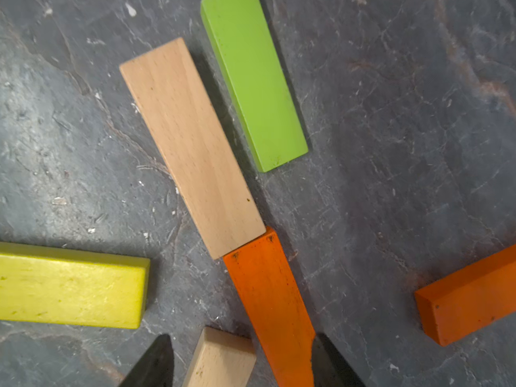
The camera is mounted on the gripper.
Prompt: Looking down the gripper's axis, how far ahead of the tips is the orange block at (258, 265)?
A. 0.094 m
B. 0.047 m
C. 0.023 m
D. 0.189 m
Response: B

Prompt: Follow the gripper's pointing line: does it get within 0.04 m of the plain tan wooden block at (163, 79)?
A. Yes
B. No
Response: B

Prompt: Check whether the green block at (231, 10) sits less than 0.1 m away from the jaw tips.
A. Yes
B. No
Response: B

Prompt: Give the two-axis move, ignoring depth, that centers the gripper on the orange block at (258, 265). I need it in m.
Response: 0.007 m right; 0.001 m up

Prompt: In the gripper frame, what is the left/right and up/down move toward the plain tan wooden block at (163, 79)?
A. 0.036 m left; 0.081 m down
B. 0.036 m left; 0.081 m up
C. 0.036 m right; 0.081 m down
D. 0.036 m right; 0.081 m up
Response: B

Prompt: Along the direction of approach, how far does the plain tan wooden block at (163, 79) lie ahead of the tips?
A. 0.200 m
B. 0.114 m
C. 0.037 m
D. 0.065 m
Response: D

